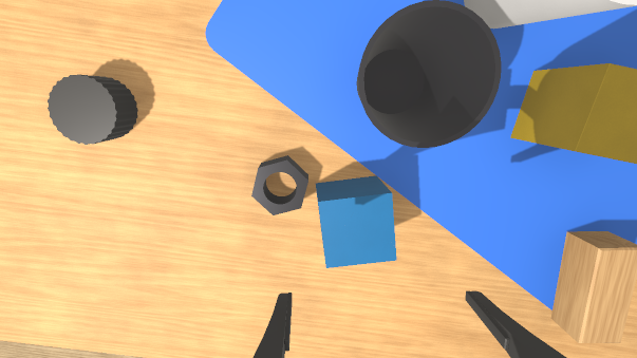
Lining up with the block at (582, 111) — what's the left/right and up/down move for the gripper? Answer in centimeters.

Go 12.7 centimeters to the right and 8.3 centimeters up.

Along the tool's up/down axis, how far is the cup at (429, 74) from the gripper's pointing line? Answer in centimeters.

About 10.6 centimeters up.

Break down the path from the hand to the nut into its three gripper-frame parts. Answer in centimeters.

You'd move 5.8 centimeters to the left, 1.3 centimeters up and 10.9 centimeters forward.

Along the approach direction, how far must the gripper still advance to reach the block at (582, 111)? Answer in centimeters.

6.2 centimeters in the pointing direction.

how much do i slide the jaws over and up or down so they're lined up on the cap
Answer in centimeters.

17.8 centimeters to the left and 8.3 centimeters up, roughly.

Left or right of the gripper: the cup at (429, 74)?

Right!

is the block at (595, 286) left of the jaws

No.

